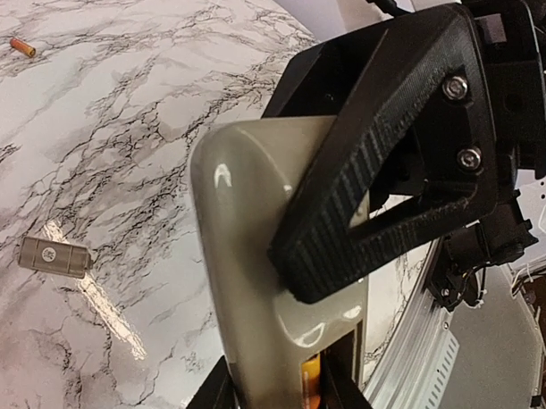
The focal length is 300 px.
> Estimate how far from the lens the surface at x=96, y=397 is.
15.4cm, roughly.
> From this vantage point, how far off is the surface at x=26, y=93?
Roughly 22.0cm from the viewpoint.
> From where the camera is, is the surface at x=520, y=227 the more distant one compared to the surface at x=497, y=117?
yes
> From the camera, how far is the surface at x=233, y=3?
It's 47.0cm away.
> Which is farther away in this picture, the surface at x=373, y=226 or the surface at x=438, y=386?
The surface at x=438, y=386 is the more distant one.
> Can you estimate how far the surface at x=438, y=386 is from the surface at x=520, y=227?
Approximately 22.7cm.
